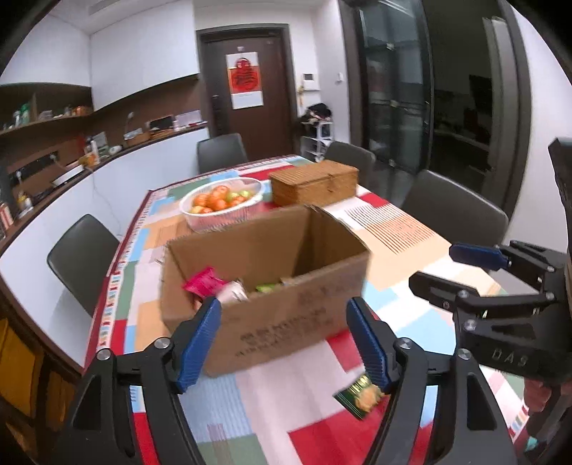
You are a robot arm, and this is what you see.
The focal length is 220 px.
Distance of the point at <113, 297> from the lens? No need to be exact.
0.4 m
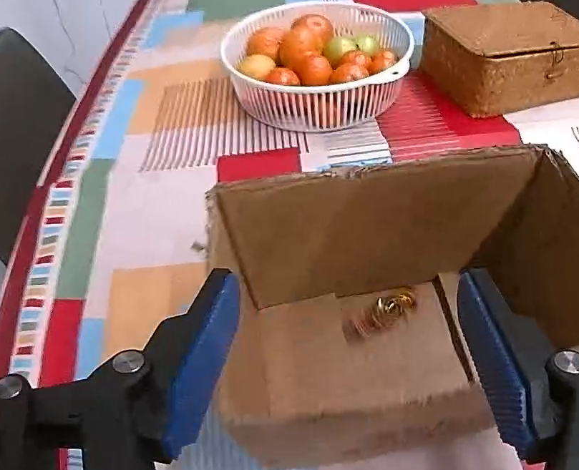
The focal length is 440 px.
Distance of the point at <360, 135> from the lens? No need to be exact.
0.5 m
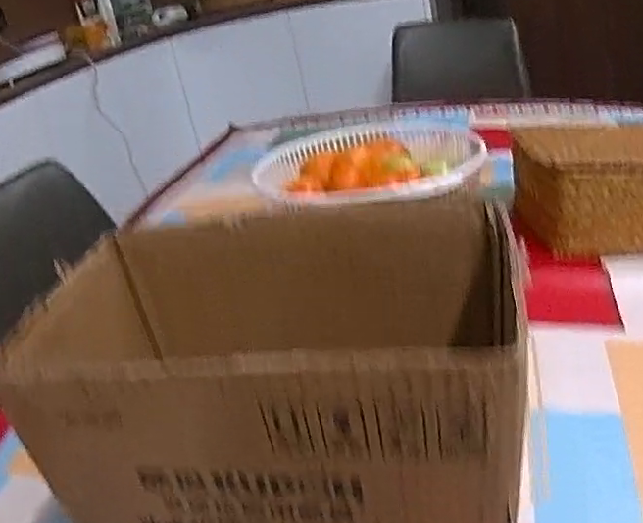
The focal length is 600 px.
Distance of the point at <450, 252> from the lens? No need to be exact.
0.3 m
